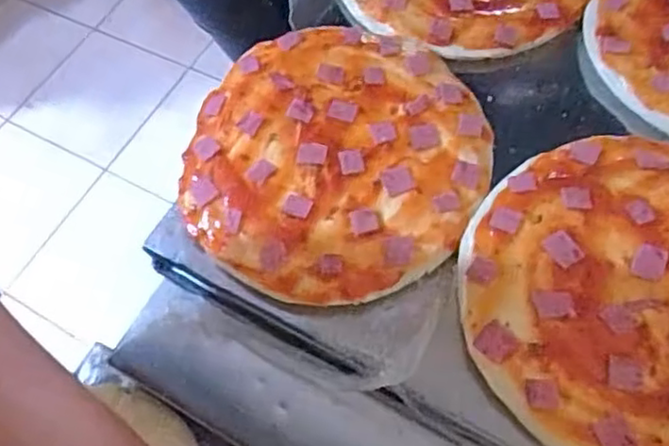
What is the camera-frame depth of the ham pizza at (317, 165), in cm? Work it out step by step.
Edges: (181, 171), (492, 169)
True span across the view ≈ 20.5 cm
Span in the image = sqrt((492 - 181)^2 + (171 - 169)^2) = 311 px
Focal length ≈ 670 px
Depth = focal length * true span / span in the image = 670 * 20.5 / 311 = 44.2 cm
